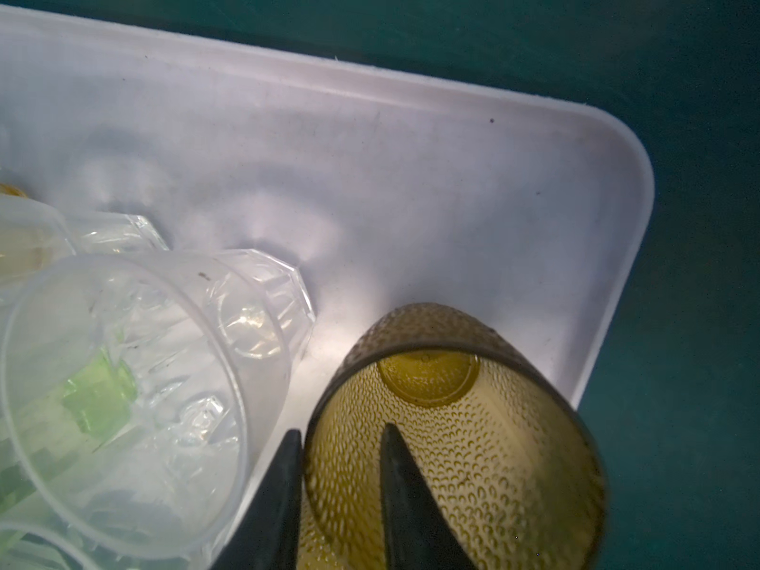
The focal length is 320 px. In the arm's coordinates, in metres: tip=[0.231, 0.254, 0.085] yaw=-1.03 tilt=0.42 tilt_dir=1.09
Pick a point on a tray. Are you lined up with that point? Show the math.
Tray: at (469, 196)
Going straight down, the gripper lands at: (330, 445)
Error right in the image ≈ 0.048 m
Error up in the image ≈ 0.073 m
Image right, in the arm's axes = (cos(yaw), sin(yaw)) = (cos(-1.03), sin(-1.03)) = (0.515, -0.857)
Image up, in the arm's axes = (-sin(yaw), cos(yaw)) = (0.857, 0.515)
Move = error right × image right + error up × image up = 0.048 × (0.515, -0.857) + 0.073 × (0.857, 0.515) = (0.087, -0.004) m
Target = tip + move = (0.231, 0.254) + (0.087, -0.004) = (0.318, 0.250) m
Distance to move = √(0.087² + (-0.004)²) = 0.087 m
Lined up (within 0.02 m)? 0.087 ≥ 0.02, so no
